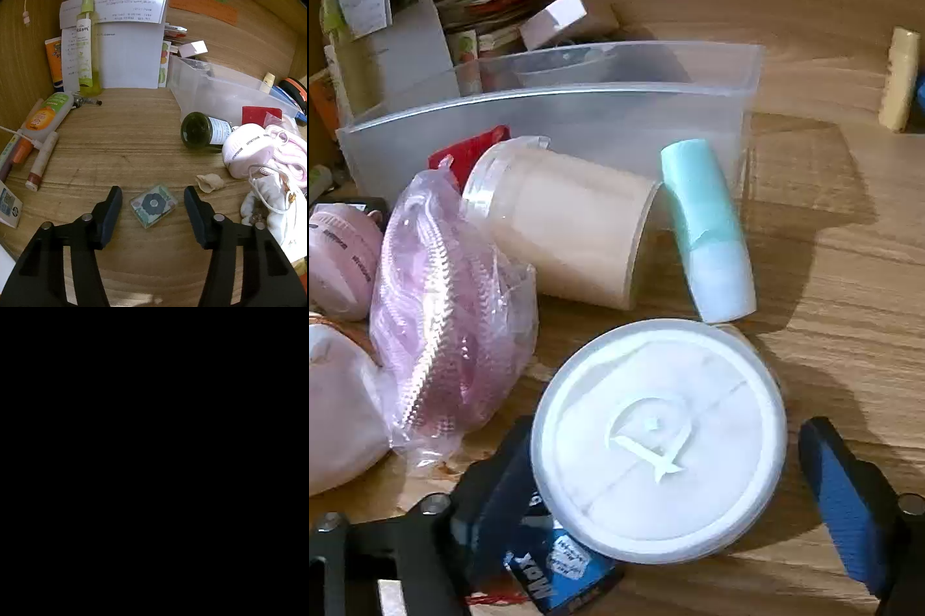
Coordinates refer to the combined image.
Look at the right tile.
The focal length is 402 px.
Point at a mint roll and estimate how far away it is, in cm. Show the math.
Location: (711, 233)
Opposite edges: (675, 239), (740, 223)
Span in the image = √((740 − 675)² + (239 − 223)²) = 67 px
Physical span ≈ 2.5 cm
Depth = focal length × physical span / span in the image = 402 × 2.5 / 67 = 15.0 cm
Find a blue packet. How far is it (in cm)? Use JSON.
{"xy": [566, 577], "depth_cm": 9.2}
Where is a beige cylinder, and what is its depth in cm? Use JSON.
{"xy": [566, 227], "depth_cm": 13.2}
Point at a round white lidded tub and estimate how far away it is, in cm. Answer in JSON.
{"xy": [661, 442], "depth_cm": 9.0}
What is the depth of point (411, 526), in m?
0.060
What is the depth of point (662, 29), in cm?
33.2
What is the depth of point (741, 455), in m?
0.087
